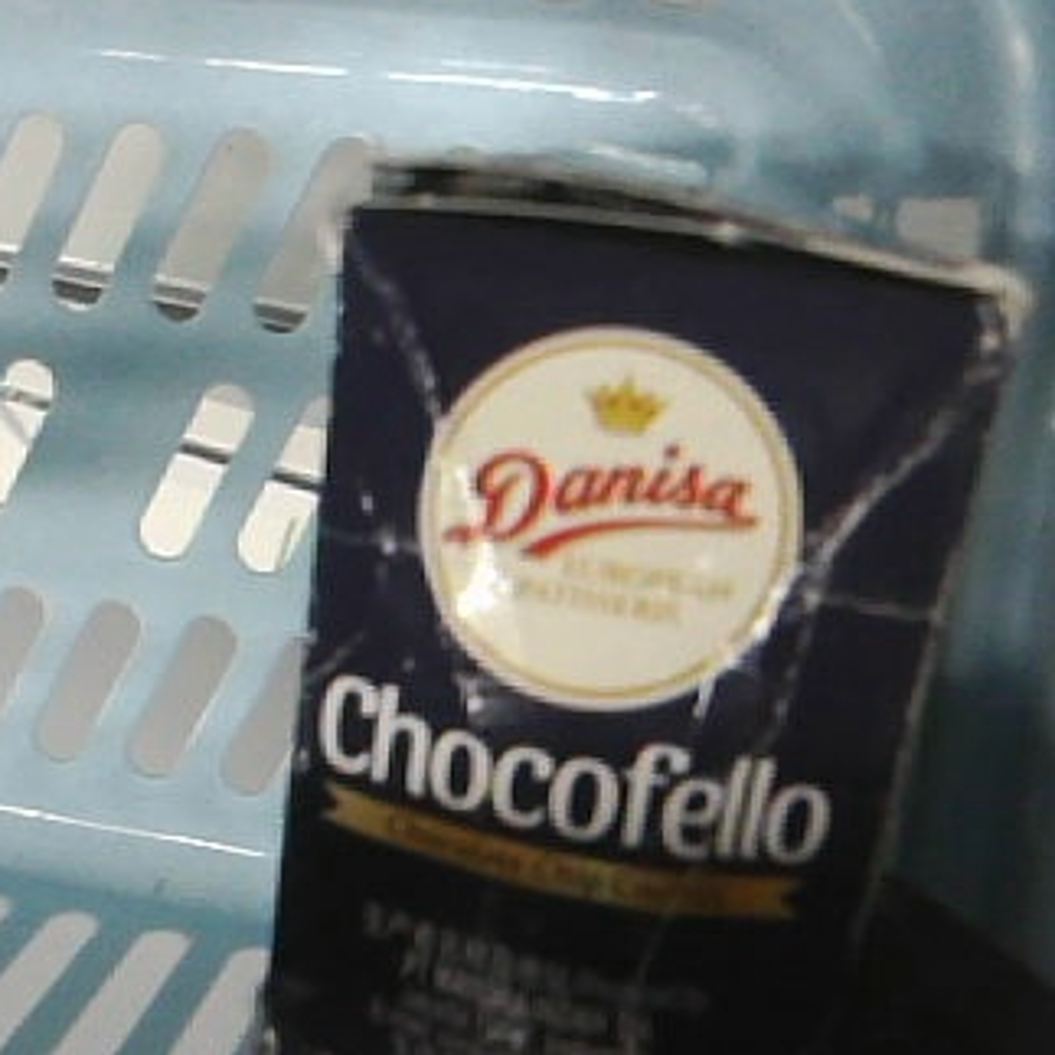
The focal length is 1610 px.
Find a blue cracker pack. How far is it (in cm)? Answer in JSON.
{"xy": [658, 442], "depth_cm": 9.4}
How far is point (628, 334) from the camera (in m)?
0.093
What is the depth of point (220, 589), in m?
0.275
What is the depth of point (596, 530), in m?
0.095
